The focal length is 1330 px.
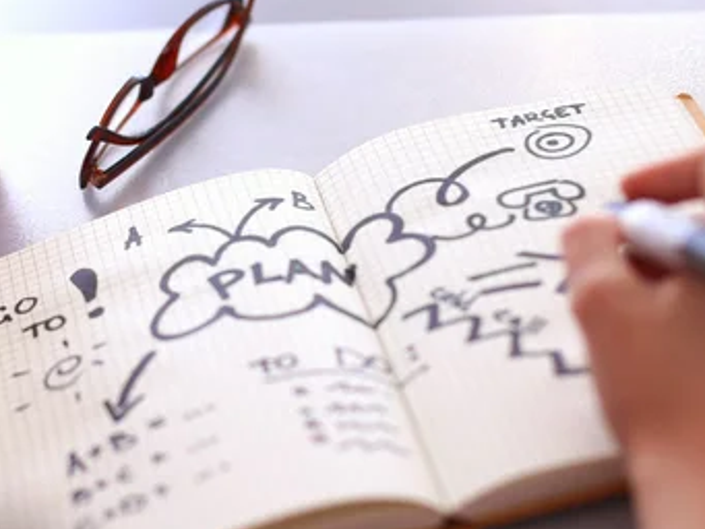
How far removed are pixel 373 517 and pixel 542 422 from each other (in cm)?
8

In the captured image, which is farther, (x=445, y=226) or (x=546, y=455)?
(x=445, y=226)

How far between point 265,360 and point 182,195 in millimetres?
150

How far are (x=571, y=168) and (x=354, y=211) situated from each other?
0.37ft

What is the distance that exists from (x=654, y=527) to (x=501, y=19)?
0.44 metres

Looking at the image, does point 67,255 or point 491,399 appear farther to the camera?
point 67,255

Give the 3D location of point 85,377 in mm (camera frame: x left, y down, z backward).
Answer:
(124, 52, -608)

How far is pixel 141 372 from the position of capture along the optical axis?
23.7 inches

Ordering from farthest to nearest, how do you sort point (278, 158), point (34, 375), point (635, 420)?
point (278, 158) > point (34, 375) > point (635, 420)

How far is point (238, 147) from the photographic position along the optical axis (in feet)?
2.60

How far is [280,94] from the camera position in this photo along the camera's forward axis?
2.71 ft

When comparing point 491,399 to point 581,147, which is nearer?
point 491,399

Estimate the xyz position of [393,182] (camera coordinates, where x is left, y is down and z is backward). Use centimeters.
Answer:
(-2, -4, -70)

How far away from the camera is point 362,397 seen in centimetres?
57

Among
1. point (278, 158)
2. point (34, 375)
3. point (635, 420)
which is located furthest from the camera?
point (278, 158)

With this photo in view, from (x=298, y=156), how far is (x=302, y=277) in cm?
15

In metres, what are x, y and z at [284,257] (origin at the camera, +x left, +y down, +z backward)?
(0.03, 0.00, -0.65)

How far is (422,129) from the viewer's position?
73 cm

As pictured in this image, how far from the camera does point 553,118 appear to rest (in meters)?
0.73

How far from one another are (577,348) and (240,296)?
0.16 metres

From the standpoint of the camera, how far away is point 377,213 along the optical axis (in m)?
0.68

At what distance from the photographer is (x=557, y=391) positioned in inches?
22.4

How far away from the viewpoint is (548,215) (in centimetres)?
66
